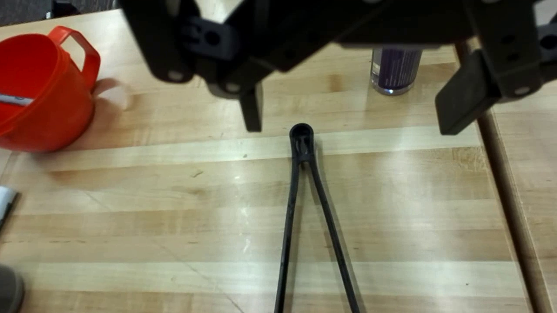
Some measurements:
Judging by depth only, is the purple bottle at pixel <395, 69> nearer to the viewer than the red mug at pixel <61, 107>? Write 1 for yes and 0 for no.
1
